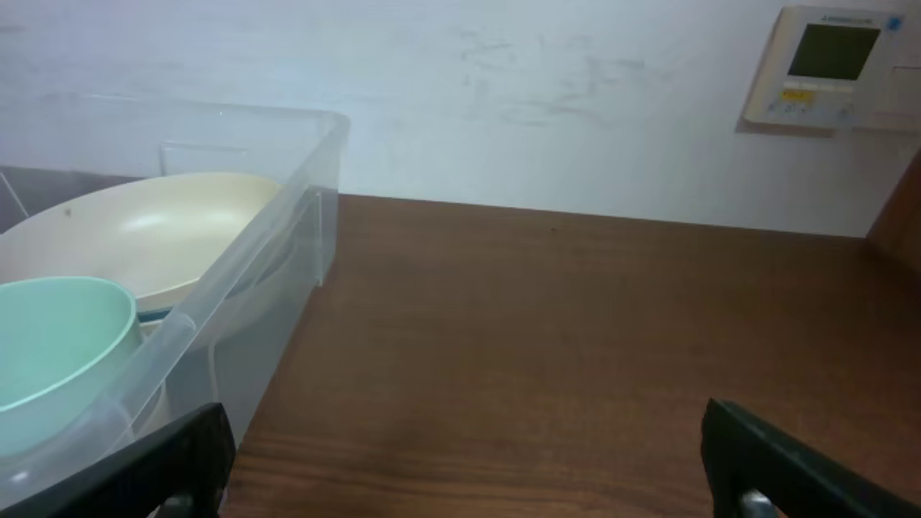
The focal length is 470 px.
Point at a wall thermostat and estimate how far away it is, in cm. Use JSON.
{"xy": [826, 64], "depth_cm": 52.4}
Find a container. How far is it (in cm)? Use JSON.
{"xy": [97, 141], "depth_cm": 42.7}
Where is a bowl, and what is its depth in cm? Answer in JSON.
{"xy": [68, 315], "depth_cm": 18.8}
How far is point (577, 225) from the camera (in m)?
0.594
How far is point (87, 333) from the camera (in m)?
0.192
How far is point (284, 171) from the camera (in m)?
0.442
